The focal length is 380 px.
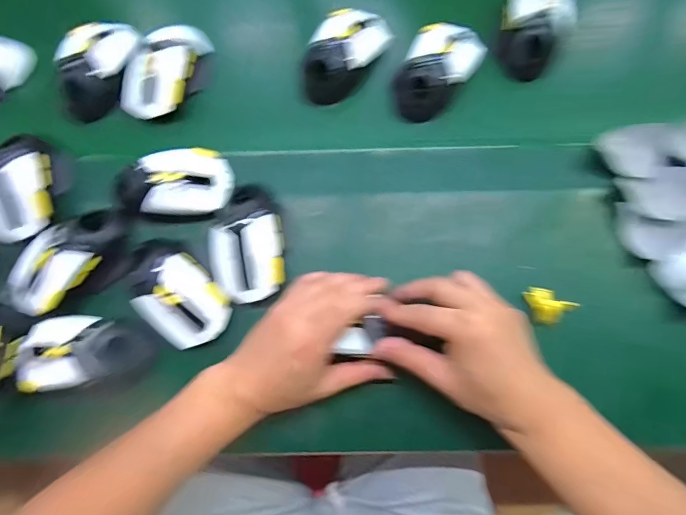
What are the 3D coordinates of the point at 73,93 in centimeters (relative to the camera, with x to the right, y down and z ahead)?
(-29.4, -17.9, 41.0)

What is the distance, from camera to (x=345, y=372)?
32.3 cm

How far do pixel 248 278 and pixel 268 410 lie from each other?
119 mm

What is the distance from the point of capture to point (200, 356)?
36.0cm

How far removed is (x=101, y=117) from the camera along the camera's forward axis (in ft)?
1.402

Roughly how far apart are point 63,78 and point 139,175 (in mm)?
157

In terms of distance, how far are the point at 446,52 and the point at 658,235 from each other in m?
0.281

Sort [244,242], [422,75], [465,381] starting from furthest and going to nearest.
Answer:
[422,75] > [244,242] > [465,381]

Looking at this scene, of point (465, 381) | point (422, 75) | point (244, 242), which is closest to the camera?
point (465, 381)

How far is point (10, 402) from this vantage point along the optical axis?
14.38 inches

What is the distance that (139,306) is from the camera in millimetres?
346

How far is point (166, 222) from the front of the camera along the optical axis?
15.49 inches

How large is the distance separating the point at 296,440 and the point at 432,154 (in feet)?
1.068

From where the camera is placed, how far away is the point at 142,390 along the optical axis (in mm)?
352

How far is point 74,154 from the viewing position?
0.422 m

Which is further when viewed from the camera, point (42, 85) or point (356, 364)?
point (42, 85)

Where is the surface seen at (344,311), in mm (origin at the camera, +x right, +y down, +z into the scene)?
(1, 44, 309)

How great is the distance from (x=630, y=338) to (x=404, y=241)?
262 mm

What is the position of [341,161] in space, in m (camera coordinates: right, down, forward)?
(-0.001, -0.106, 0.418)

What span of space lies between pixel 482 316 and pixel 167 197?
307mm

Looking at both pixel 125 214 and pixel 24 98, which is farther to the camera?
pixel 24 98

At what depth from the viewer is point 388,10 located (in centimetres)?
63.9

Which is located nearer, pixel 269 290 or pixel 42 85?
pixel 269 290
